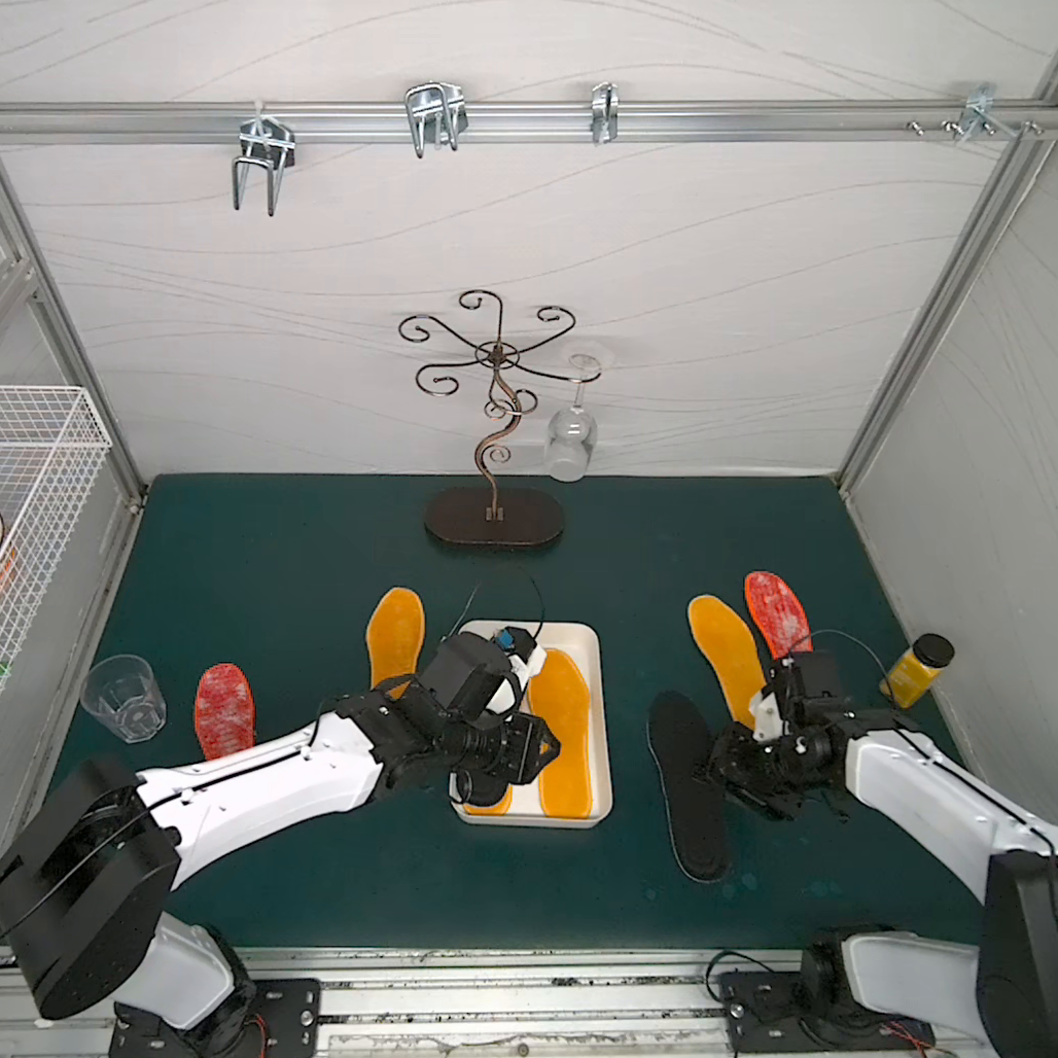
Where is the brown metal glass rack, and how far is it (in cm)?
(462, 519), 117.6 cm
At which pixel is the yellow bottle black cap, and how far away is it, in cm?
(914, 672), 93.2 cm
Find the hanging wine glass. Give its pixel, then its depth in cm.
(576, 437), 99.6 cm
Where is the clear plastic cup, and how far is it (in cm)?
(121, 691), 95.7 cm
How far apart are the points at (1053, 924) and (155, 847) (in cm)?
50.3
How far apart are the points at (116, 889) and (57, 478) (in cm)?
44.6
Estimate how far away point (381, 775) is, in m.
0.584
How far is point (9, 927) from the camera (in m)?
0.443
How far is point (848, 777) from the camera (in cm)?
63.4
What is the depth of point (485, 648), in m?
0.675
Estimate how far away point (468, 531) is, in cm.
116.4
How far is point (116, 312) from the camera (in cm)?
103.0
